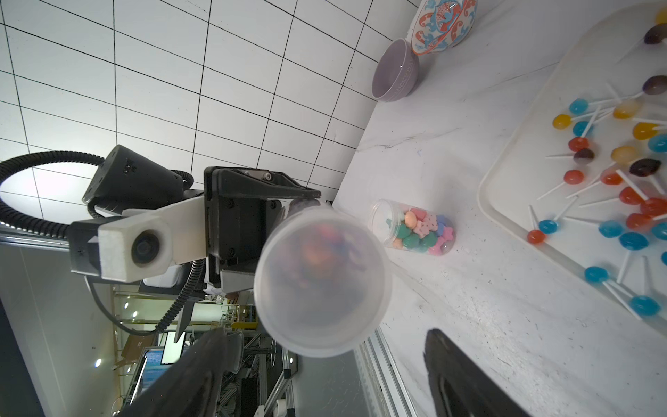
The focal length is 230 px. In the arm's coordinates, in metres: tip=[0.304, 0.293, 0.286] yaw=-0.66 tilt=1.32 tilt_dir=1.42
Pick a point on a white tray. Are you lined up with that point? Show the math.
White tray: at (522, 176)
Going straight down, the gripper lands at: (325, 341)
Gap right in the image ~ 0.010 m
Gap up in the image ~ 0.173 m
Image right, in the arm's axes = (cos(yaw), sin(yaw)) = (cos(-0.66), sin(-0.66)) = (0.790, -0.613)
Image up, in the arm's axes = (-sin(yaw), cos(yaw)) = (0.613, 0.790)
Move = gap right * image right + gap up * image up = 0.010 * (0.790, -0.613) + 0.173 * (0.613, 0.790) = (0.114, 0.131) m
Goal = tip + move = (0.304, 0.293) + (0.114, 0.131) = (0.418, 0.424) m
Length of the move = sqrt(0.114**2 + 0.131**2) = 0.174 m
Lined up (within 0.02 m)? 0.174 >= 0.02, so no
